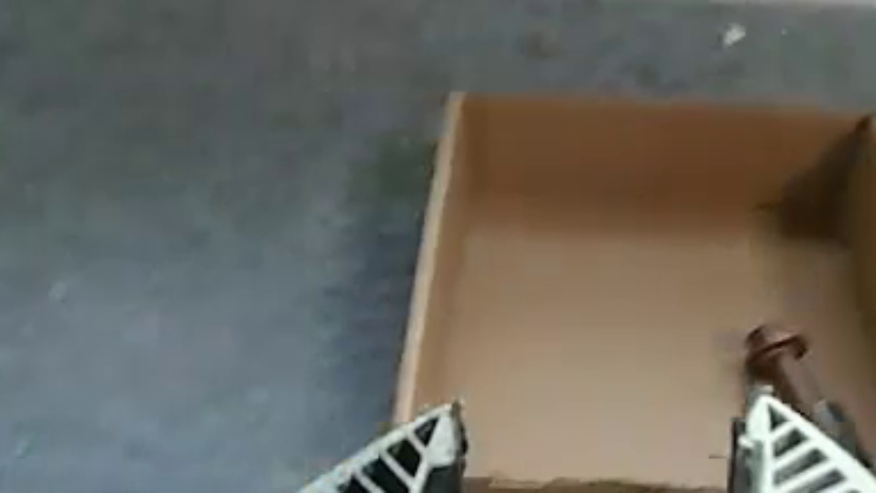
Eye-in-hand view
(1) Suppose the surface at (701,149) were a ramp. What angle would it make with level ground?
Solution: 90 deg
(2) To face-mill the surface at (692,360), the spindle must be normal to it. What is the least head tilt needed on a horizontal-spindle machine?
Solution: 90 deg
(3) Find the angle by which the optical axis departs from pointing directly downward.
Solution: 44 deg
